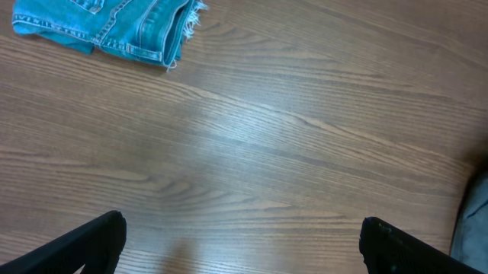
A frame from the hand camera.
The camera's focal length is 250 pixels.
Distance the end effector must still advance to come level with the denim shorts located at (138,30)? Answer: Approx. 289 millimeters
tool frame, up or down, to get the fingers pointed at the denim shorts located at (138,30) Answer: Up
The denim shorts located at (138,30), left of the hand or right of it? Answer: Left
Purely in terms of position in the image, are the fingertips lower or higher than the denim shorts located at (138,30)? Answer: Lower
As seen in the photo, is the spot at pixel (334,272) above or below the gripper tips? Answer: Below
